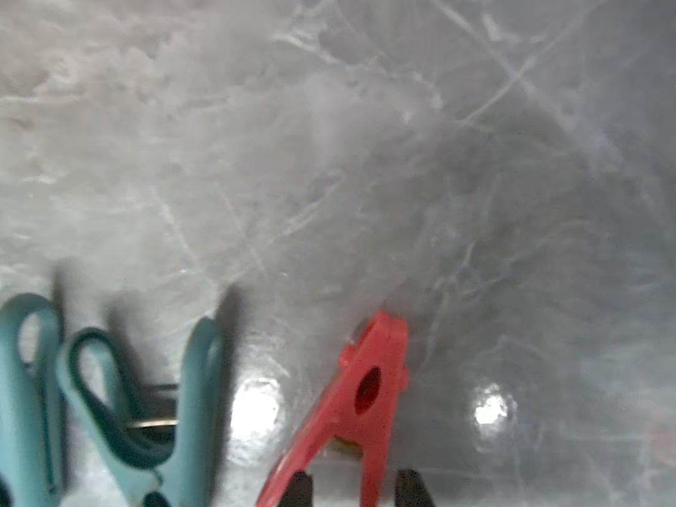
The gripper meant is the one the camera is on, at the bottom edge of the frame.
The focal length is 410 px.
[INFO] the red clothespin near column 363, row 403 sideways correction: 0.5 cm right
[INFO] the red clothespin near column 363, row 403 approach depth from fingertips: 1.0 cm
